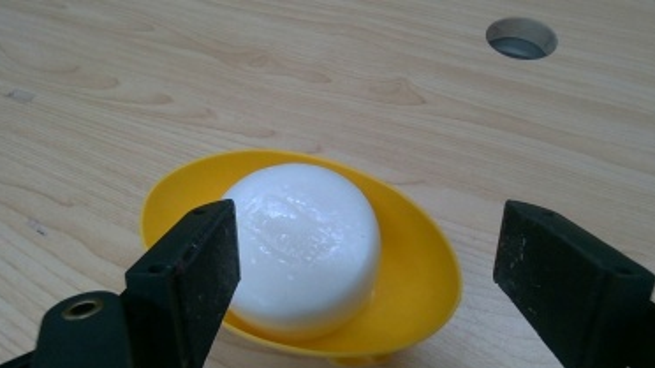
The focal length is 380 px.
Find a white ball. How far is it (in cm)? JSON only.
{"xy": [309, 233], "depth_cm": 13.6}
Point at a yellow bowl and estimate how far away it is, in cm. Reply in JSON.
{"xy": [414, 301], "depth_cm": 14.3}
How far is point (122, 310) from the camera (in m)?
0.062
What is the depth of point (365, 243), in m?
0.135
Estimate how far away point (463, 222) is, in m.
0.206
